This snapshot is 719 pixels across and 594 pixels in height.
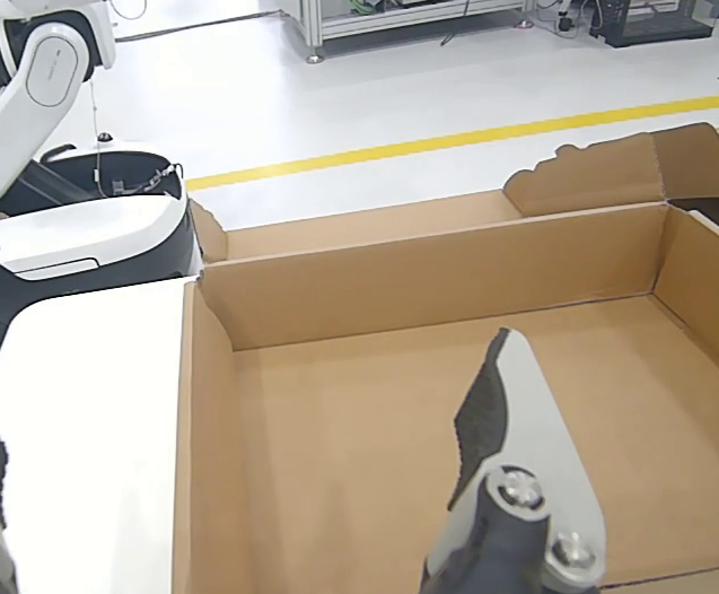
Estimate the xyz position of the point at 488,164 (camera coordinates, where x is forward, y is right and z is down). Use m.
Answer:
(2.088, 0.442, -0.469)

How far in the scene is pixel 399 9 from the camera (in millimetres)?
2988

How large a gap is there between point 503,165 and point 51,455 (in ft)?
6.509

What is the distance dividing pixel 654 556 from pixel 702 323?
165 mm

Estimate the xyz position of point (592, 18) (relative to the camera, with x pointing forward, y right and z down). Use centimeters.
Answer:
(317.1, 119.9, -145.8)

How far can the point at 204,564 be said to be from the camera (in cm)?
20.6

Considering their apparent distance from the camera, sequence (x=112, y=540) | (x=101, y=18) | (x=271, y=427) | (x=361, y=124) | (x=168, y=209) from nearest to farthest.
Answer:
1. (x=112, y=540)
2. (x=271, y=427)
3. (x=101, y=18)
4. (x=168, y=209)
5. (x=361, y=124)

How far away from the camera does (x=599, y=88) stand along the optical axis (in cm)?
254.7

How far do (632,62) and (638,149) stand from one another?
2.704m

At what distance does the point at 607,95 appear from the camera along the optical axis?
249.5 cm

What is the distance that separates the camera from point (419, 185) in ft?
6.549

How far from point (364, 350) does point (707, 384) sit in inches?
7.71

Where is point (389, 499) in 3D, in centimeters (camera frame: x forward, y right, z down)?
(29.6, 1.6, 10.7)

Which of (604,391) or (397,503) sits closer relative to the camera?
(397,503)

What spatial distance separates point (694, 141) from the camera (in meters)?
0.419

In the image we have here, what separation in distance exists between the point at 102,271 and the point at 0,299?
0.281 m

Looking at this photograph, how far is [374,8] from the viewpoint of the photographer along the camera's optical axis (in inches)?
118.89

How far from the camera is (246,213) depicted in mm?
1877

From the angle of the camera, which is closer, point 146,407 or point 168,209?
point 146,407

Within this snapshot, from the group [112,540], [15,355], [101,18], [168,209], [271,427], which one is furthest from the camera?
[168,209]

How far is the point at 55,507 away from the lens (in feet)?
0.948

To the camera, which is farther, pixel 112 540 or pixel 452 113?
pixel 452 113

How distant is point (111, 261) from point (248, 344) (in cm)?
94.0
